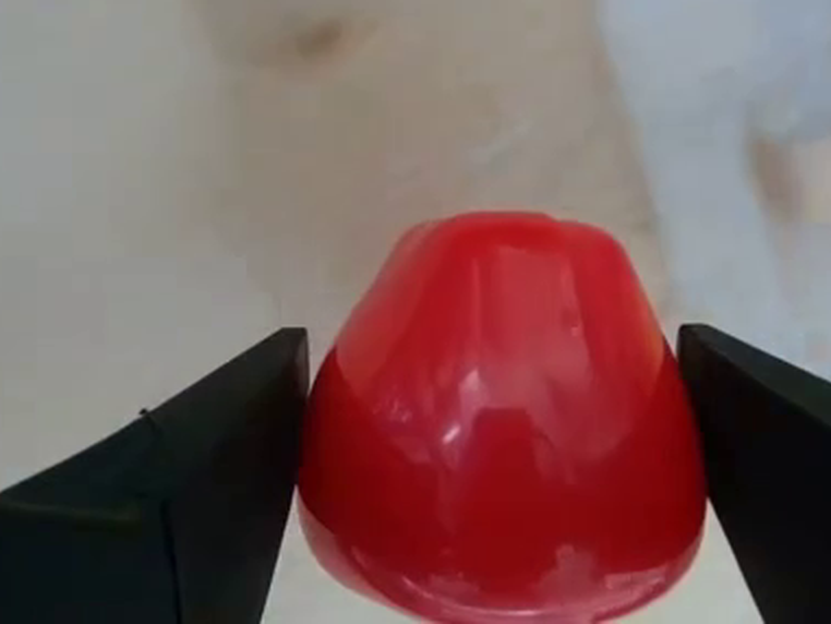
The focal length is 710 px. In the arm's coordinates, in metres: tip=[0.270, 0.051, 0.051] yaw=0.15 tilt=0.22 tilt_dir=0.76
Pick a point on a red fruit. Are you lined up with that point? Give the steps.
Red fruit: at (504, 489)
Going straight down, the gripper lands at: (493, 355)
Gap right in the picture ≈ -0.008 m
Gap up in the picture ≈ -0.001 m
Picture right, in the arm's axes = (cos(yaw), sin(yaw)) = (cos(0.15), sin(0.15)) = (0.989, 0.149)
Picture up, in the arm's axes = (-sin(yaw), cos(yaw)) = (-0.149, 0.989)
Move = gap right × picture right + gap up × picture up = -0.008 × (0.989, 0.149) + (-0.001) × (-0.149, 0.989) = (-0.008, -0.002) m
Goal = tip + move = (0.270, 0.051) + (-0.008, -0.002) = (0.262, 0.049) m
Length of the move = √((-0.008)² + (-0.002)²) = 0.008 m
Lined up (within 0.02 m)? 0.008 < 0.02, so yes
